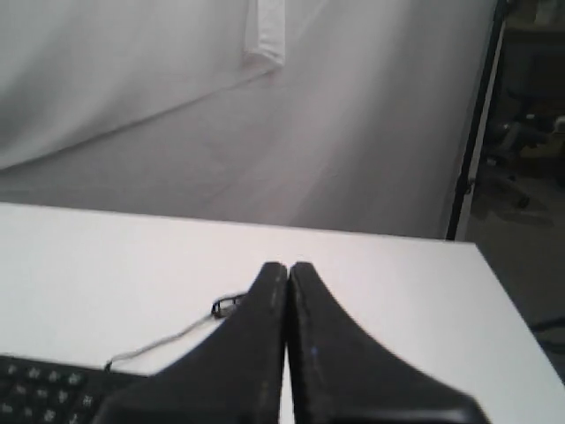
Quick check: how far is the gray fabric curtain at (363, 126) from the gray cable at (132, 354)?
81.7 cm
